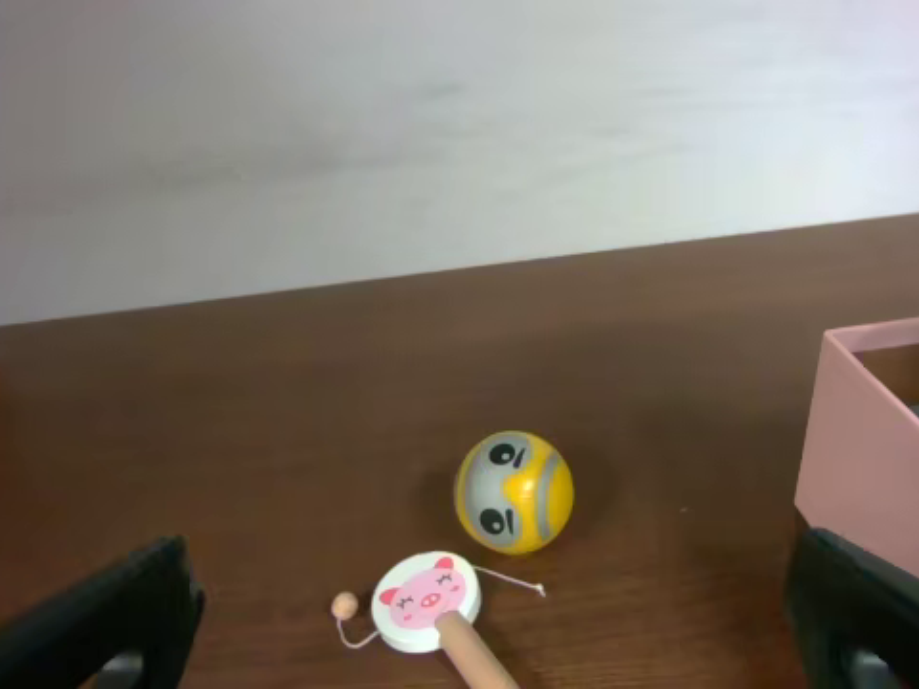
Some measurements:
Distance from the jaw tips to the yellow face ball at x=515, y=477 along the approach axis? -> 0.156 meters
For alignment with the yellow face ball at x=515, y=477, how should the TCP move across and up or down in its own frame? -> right 0.008 meters, down 0.105 meters
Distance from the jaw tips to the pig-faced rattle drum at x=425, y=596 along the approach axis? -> 0.133 meters
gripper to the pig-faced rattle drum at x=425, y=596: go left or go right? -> left
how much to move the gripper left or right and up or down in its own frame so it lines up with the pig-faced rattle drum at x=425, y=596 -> left 0.033 meters, down 0.154 meters
